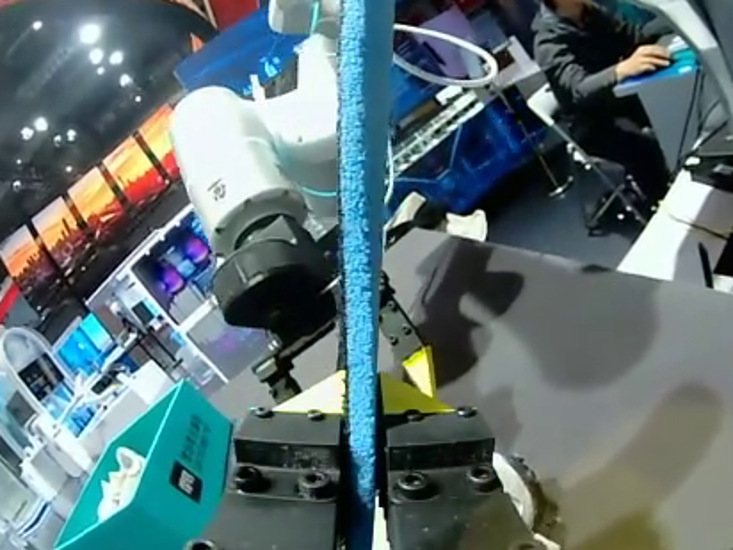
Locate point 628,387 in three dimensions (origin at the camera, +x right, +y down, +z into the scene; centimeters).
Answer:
(21.2, 9.8, 24.4)

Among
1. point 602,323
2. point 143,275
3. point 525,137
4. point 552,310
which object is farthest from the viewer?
point 143,275

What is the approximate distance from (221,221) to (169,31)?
5875 millimetres

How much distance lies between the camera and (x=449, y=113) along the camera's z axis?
93.24 inches

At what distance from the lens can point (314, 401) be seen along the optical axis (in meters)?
0.097

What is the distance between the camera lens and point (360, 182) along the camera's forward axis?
71 mm

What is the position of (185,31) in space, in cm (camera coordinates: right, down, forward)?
(-279.0, -357.2, 432.4)

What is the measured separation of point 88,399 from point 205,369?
1.963m

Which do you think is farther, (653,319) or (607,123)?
(607,123)

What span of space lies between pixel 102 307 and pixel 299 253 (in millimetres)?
6645

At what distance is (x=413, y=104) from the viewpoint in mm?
2357

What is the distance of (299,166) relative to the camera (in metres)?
0.374

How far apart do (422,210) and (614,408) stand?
1600 mm

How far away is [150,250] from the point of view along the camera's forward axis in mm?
5343

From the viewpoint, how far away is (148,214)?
5.377 m

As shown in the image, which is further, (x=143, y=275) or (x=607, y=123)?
(x=143, y=275)

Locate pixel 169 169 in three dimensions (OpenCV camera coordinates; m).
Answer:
(-3.197, -1.617, 5.334)

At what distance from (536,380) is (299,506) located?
0.324 m

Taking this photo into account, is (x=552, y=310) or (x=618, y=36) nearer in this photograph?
(x=552, y=310)

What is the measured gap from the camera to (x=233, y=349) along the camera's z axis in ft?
15.084

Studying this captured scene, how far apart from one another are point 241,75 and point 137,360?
16.466ft

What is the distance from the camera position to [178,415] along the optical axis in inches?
22.33

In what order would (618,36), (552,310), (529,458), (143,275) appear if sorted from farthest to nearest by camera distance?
1. (143,275)
2. (618,36)
3. (552,310)
4. (529,458)
